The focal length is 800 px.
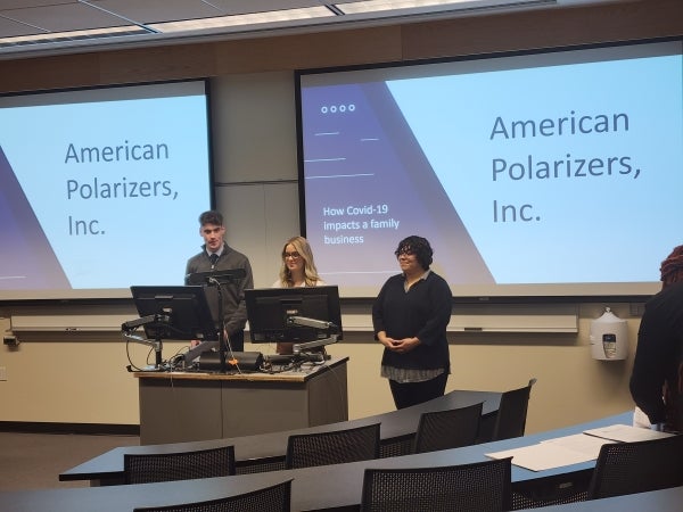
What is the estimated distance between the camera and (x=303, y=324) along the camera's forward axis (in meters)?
4.46

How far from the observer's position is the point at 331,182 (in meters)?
6.29

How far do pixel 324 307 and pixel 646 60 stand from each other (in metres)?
2.95

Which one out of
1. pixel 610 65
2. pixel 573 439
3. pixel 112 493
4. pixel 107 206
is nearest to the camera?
pixel 112 493

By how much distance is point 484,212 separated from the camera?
6008 mm

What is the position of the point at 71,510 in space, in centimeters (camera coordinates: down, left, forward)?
(80, 85, 252)

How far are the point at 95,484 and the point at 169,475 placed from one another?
0.54m

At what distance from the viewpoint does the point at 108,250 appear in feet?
22.5

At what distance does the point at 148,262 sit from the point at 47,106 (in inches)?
65.7

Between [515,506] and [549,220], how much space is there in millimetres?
3151

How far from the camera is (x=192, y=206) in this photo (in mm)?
6617

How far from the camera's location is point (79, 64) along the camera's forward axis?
6.96m

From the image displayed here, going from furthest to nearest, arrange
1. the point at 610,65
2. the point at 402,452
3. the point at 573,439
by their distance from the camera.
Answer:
the point at 610,65 > the point at 402,452 > the point at 573,439

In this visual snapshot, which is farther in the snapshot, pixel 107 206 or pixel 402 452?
pixel 107 206

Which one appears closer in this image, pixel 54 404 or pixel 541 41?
pixel 541 41

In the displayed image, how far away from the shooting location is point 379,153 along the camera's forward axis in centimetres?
621

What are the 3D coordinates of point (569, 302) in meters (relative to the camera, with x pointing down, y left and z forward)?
(0.33, -1.64, 5.79)

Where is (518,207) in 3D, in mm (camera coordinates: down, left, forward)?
(-356, -1303, 5922)

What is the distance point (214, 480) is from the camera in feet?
9.18

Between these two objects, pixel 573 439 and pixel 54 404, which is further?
pixel 54 404

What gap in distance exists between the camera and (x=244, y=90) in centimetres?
659

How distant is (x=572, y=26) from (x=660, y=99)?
816 millimetres

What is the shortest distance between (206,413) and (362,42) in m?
3.19
